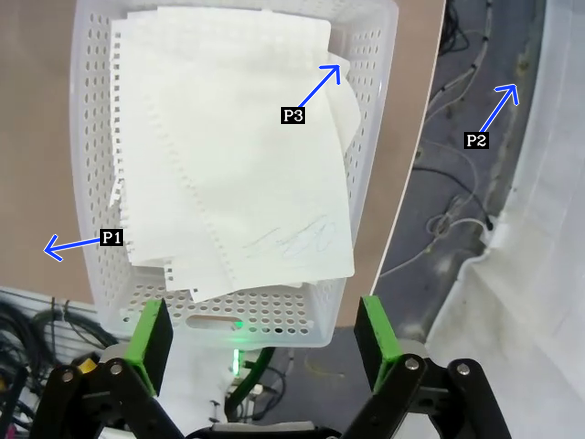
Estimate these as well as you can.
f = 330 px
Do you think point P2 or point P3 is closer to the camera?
Closer: point P3
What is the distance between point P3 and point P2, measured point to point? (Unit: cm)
About 138.2 centimetres, straight-line.
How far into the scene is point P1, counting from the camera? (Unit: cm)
That's 29.9 centimetres.
